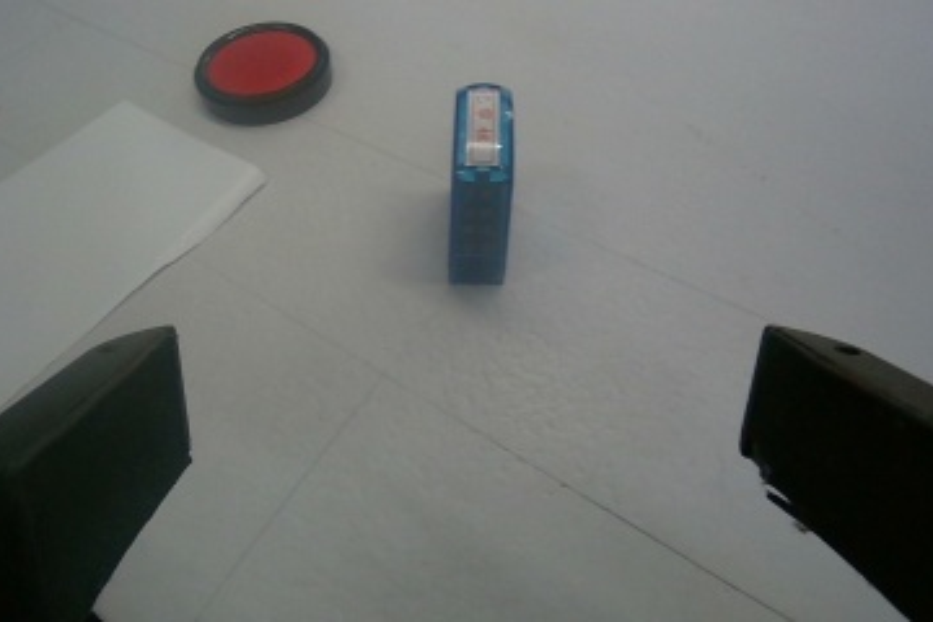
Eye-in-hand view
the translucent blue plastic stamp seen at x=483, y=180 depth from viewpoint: 173 mm
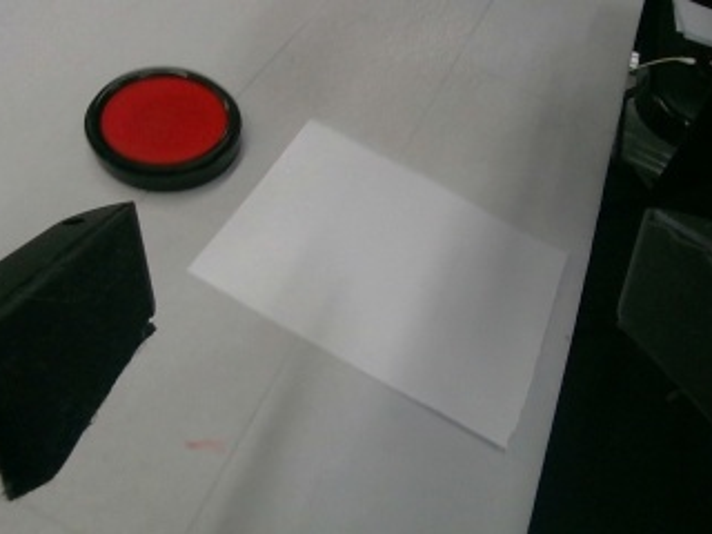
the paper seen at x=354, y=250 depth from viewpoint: 221 mm
